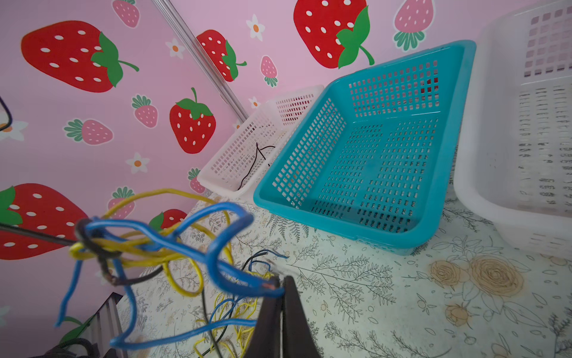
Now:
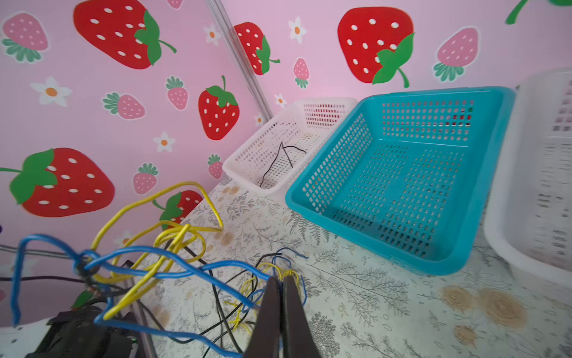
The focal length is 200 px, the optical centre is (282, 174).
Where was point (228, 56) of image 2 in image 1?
[195, 68]
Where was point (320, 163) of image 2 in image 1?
[289, 154]
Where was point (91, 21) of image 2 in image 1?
[42, 50]
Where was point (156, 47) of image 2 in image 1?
[117, 68]
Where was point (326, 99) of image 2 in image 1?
[295, 92]
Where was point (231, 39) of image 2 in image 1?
[195, 50]
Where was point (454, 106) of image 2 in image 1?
[419, 71]
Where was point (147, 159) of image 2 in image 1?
[120, 183]
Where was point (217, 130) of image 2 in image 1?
[194, 143]
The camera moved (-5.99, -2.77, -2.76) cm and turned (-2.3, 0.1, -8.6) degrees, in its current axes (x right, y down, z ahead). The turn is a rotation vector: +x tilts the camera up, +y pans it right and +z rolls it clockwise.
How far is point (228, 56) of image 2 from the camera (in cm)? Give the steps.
In image 1: (195, 68)
Lens distortion: small, but non-square pixels can throw off triangulation
Estimated depth ≈ 75.7 cm
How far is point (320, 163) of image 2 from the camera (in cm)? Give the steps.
In image 1: (289, 154)
Lens distortion: small
With the camera's turn undone = (289, 154) rotated by (2.3, -0.1, 8.6) degrees = (292, 147)
Parallax in x = 292 − 320 = -28 px
Pixels from centre = 292 − 282 = 10 px
Depth = (focal length × move right − pixels from centre × move ahead) / parallax = (200 × (-5.99) − 10 × (-2.76)) / (-28) = (-1198 − (-27.6)) / (-28) = -1170.4 / (-28) = 41.8 cm
